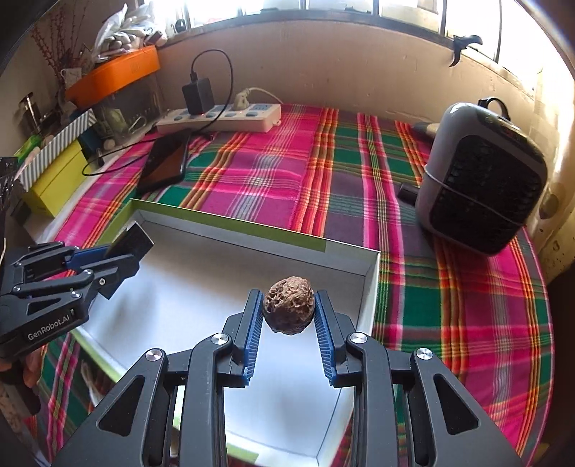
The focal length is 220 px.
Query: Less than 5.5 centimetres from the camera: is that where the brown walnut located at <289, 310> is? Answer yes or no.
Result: No.
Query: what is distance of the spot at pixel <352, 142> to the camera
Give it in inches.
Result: 11.6
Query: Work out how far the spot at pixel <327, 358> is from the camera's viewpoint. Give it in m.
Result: 0.073
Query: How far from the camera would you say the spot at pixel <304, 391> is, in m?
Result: 0.120
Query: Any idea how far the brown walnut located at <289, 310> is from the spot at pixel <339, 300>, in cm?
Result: 6.8
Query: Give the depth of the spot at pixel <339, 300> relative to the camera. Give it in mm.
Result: 156
